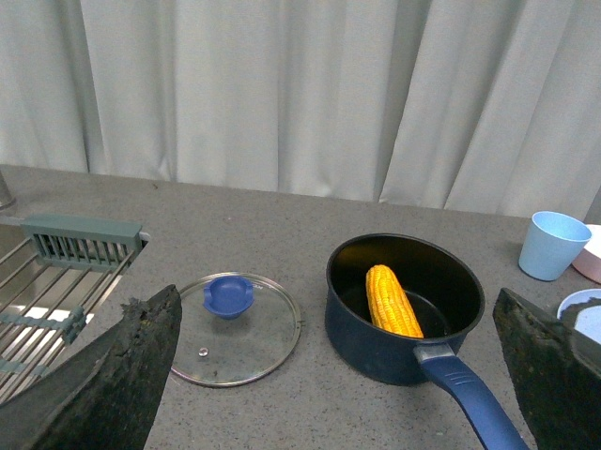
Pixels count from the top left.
**Looking at this photo, what's the depth of the pot @ (x=376, y=352), in mm? Roughly is fine.**
370mm

**Tell me the distance from the camera to point (x=163, y=47). [mm] Roughly is fine.**
626mm

**Who's farther from the camera here, point (x=553, y=400) or the dish rack @ (x=57, y=281)?**
the dish rack @ (x=57, y=281)

**Quick one: depth of point (x=331, y=331), in mm? Roughly is fine.**
423mm

**Need the camera-distance difference: point (x=578, y=134) minus point (x=326, y=381). [mm] Roughly is fine.**
222mm

**Point (x=58, y=104) is how far from the camera, in mm? Roughly is fine.**
693mm

**What is the distance between the dish rack @ (x=57, y=281) and the pot @ (x=376, y=352), measured point to point, in mm? Roughly is fine.**
525mm

